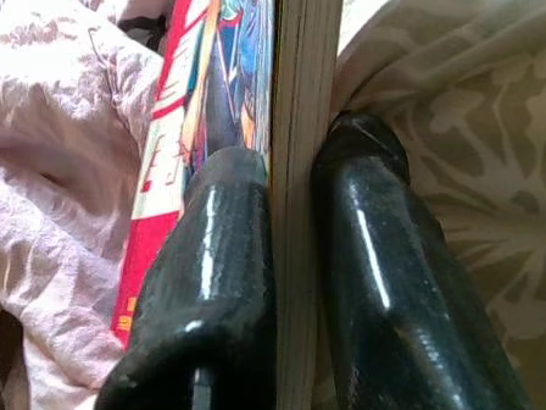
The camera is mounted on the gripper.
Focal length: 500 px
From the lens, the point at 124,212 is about 26 cm away.
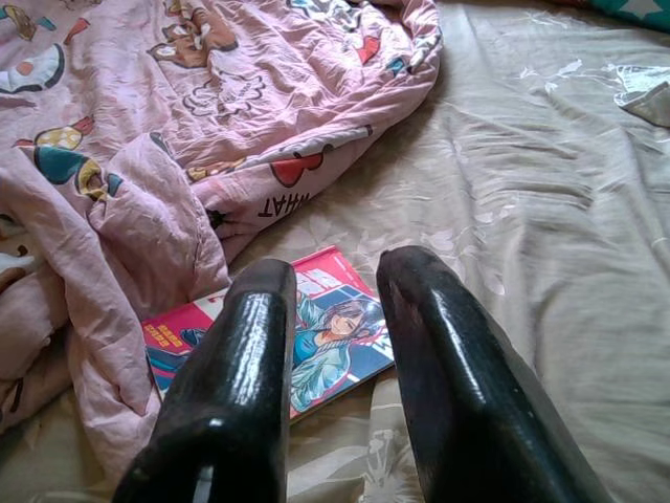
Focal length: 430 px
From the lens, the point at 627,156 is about 53 cm away.
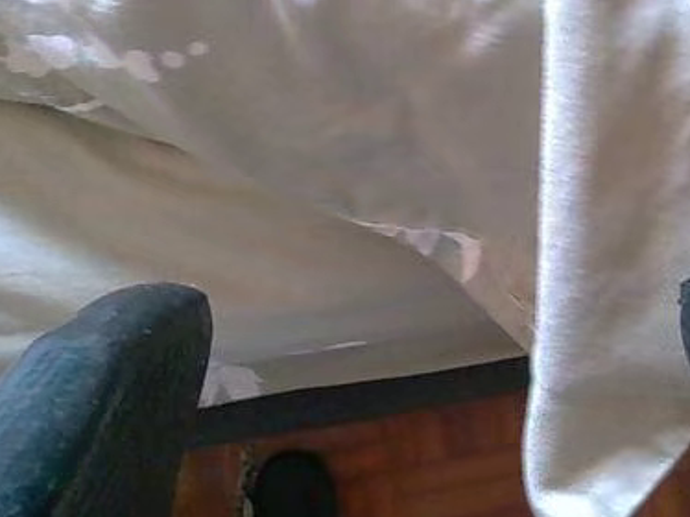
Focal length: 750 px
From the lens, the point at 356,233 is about 25 cm away.
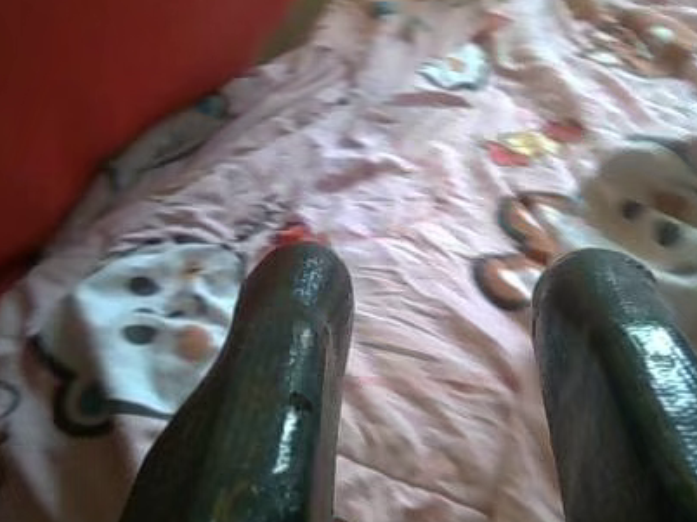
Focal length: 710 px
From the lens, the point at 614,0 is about 103 cm away.
